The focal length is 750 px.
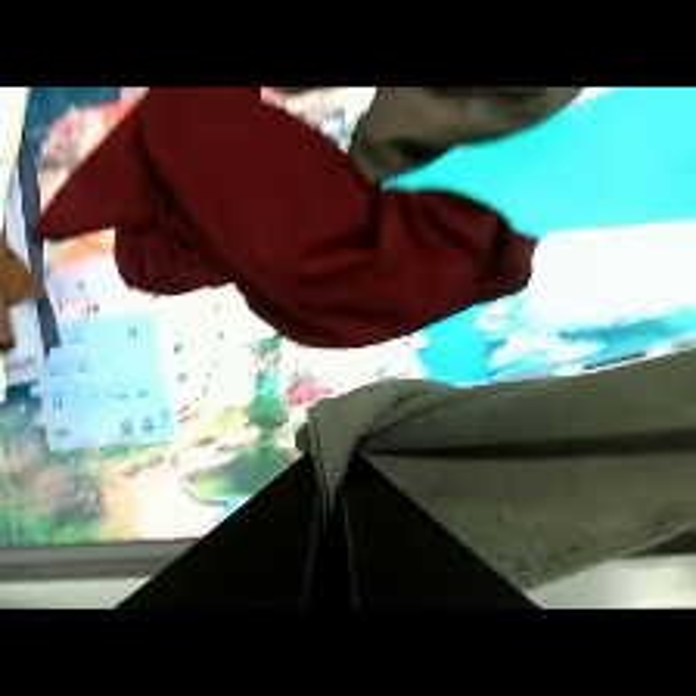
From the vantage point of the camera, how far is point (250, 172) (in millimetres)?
527

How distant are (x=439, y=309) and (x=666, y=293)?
16.3 centimetres

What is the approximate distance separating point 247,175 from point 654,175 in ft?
0.963

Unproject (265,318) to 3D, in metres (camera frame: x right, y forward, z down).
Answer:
(-0.045, 0.568, -0.032)

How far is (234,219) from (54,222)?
160 mm

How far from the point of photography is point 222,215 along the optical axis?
52.9 cm

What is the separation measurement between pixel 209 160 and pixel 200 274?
0.088 meters

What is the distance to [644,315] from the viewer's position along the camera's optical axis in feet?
1.762

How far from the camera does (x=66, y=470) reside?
0.601 metres

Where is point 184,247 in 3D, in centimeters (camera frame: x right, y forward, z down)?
(-10.5, 56.0, -8.5)

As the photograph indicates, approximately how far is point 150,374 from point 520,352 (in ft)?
0.937

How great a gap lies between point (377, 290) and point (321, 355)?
72 mm

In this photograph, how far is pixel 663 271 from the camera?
538mm

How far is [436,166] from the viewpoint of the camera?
568mm

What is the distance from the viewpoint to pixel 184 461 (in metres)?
0.583

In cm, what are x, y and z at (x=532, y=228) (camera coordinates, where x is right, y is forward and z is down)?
(15.4, 55.0, -9.7)

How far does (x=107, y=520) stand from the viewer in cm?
59.2

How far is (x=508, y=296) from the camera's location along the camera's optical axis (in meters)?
0.553
